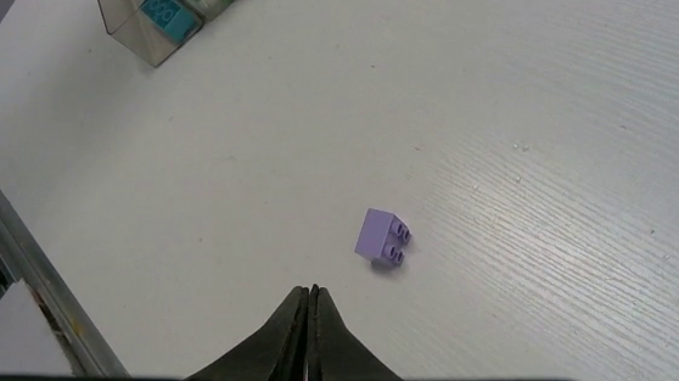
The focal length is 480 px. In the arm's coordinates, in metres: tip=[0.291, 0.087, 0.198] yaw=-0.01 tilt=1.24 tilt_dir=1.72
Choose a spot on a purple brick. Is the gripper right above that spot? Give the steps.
Purple brick: at (385, 233)
Going straight down, the gripper lands at: (441, 353)
Gap right in the image ~ -0.025 m
Gap up in the image ~ 0.076 m
Image right, in the arm's axes = (cos(yaw), sin(yaw)) = (cos(-0.01), sin(-0.01)) = (1.000, -0.010)
Image up, in the arm's axes = (-sin(yaw), cos(yaw)) = (0.010, 1.000)
Move = gap right * image right + gap up * image up = -0.025 * (1.000, -0.010) + 0.076 * (0.010, 1.000) = (-0.024, 0.076) m
Goal = tip + move = (0.291, 0.087) + (-0.024, 0.076) = (0.267, 0.163) m
Distance to move = sqrt((-0.024)**2 + 0.076**2) = 0.080 m
Lined up (within 0.02 m)? 0.080 >= 0.02, so no
